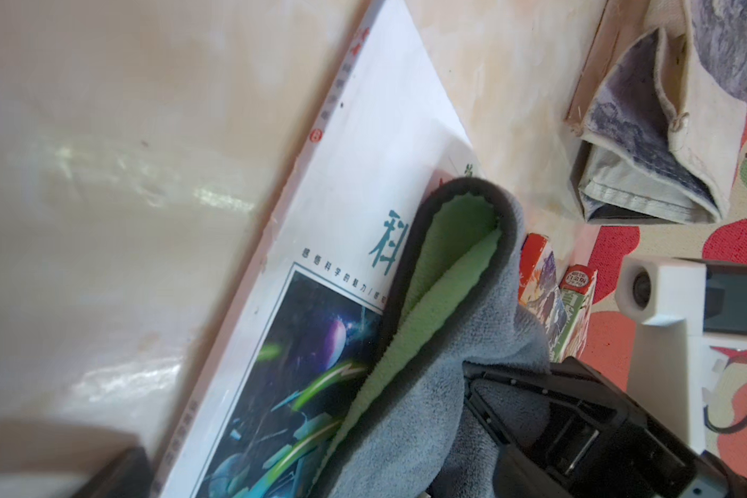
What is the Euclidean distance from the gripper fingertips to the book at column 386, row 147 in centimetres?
9.9
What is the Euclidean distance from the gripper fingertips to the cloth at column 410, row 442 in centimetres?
7.4
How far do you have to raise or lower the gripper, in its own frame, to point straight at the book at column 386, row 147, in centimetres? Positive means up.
6.3
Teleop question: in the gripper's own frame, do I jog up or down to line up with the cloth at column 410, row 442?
down
